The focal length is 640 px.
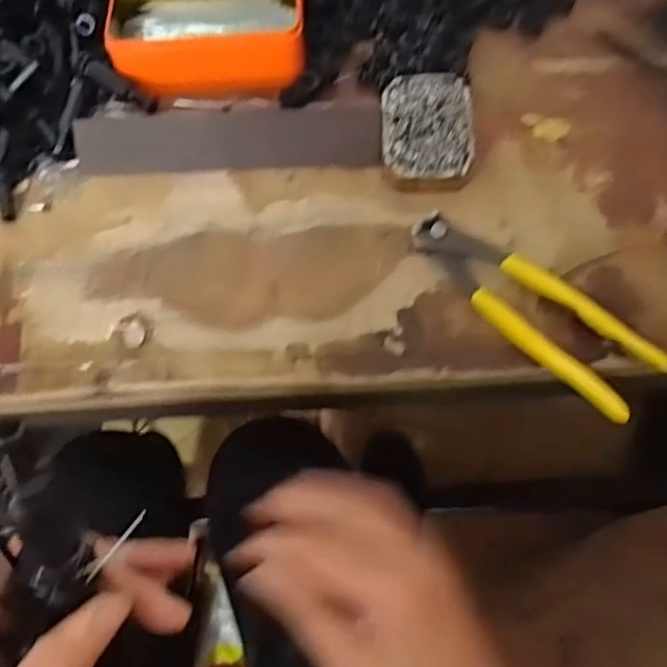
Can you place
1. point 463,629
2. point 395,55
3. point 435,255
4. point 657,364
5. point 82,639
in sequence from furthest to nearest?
point 395,55 → point 435,255 → point 657,364 → point 463,629 → point 82,639

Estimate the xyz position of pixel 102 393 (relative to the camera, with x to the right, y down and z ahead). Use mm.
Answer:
(-143, 37, 388)

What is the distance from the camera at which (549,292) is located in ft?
1.30

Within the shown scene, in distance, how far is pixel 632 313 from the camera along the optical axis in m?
0.39

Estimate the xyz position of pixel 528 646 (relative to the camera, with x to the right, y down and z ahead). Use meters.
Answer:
(0.209, 0.337, 0.711)

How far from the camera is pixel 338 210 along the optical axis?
17.14 inches

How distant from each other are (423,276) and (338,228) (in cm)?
6.7

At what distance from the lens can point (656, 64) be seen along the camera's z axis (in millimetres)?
468

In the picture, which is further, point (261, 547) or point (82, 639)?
point (261, 547)

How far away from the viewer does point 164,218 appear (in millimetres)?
434

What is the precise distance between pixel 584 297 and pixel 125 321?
284 mm

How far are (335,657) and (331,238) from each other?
25.0 cm

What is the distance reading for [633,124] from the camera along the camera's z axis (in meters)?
0.45

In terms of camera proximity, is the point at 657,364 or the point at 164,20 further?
the point at 164,20

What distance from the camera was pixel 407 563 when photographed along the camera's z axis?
0.950 ft

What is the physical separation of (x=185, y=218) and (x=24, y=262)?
11.3cm

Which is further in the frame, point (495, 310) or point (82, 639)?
point (495, 310)

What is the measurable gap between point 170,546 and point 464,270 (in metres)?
0.24

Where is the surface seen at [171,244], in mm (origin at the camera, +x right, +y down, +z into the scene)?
(-111, -61, 429)

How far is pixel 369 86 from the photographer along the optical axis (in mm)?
475

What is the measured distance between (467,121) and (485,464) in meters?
0.77

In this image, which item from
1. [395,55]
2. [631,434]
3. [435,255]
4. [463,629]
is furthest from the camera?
[631,434]

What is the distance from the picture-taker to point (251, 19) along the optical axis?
493 mm
